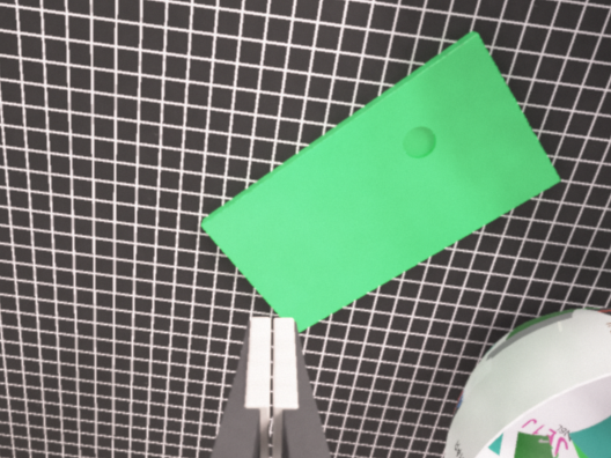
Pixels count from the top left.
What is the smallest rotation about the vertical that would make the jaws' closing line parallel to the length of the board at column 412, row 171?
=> Around 37°.
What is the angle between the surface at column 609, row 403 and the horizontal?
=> Around 0°.
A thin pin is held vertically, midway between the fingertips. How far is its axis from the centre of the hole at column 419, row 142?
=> Around 3 inches.
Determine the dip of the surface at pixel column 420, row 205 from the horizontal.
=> Around 0°.
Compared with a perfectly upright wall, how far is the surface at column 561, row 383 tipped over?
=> Around 4°.
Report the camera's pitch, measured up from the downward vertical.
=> Around 25°.
